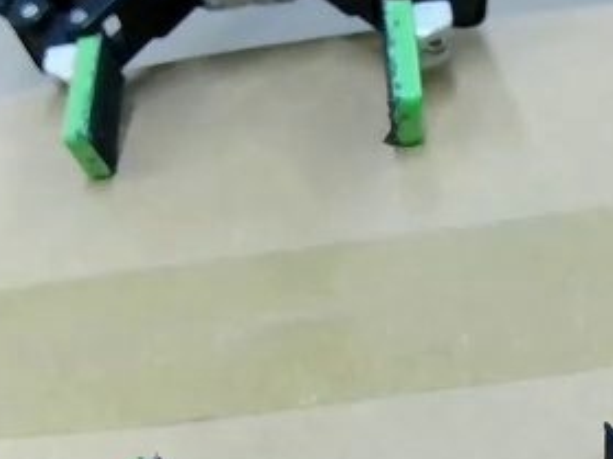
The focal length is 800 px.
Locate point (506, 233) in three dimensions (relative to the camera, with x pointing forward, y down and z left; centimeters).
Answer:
(20.8, 0.1, -5.3)

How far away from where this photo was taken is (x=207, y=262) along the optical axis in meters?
0.217

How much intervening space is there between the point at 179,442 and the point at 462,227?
93mm

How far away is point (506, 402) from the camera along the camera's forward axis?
0.170 meters

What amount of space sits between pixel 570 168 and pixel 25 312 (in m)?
0.160

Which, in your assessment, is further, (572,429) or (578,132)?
(578,132)

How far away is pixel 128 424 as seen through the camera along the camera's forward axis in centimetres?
18.1

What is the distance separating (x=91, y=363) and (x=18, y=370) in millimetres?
21

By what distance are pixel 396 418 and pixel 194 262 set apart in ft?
0.248

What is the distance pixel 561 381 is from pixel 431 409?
1.19 inches

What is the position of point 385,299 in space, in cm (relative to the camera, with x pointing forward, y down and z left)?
(19.7, 1.7, -2.0)

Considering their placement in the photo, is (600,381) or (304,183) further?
(304,183)

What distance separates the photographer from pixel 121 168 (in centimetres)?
25.9

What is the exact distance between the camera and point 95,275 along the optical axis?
0.723 feet

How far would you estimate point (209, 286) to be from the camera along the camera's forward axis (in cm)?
21.0

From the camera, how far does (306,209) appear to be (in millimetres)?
227

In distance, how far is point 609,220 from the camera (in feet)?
0.672

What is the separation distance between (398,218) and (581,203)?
0.166ft

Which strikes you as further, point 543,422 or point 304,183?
point 304,183

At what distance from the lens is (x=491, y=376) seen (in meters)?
0.175

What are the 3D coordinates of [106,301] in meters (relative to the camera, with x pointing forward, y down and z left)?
(0.212, 0.019, 0.054)
